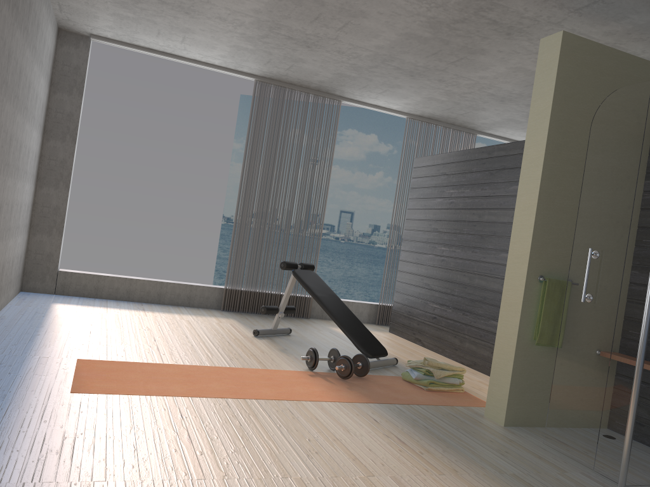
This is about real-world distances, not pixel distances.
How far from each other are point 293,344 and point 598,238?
9.67ft

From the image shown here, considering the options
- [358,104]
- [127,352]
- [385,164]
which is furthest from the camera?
[385,164]

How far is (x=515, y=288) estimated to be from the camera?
11.8 feet

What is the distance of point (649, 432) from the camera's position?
9.19 ft

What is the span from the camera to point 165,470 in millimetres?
2236

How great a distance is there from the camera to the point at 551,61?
3.57m

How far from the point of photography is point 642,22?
12.5 ft

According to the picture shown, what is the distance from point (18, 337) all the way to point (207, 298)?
2723mm

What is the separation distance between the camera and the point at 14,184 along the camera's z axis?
457cm

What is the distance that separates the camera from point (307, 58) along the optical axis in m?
5.62

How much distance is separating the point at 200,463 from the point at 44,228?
4451 millimetres

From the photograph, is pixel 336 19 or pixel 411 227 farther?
pixel 411 227

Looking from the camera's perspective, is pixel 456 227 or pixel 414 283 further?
pixel 414 283

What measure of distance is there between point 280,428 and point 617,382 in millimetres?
1734

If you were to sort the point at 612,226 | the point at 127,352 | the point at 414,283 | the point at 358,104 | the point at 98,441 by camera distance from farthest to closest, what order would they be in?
the point at 358,104, the point at 414,283, the point at 127,352, the point at 612,226, the point at 98,441

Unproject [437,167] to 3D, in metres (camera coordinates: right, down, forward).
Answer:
(1.26, -0.86, 6.34)

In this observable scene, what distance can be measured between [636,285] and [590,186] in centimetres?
65

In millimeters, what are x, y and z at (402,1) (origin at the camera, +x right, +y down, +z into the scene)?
(556, -1730, 4022)

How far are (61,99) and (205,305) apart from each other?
2.70m

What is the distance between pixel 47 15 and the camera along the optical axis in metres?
5.02

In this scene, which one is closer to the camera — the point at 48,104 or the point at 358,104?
the point at 48,104

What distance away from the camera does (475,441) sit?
3.16m

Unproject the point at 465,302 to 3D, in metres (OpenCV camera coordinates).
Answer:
(1.38, 0.58, 5.52)
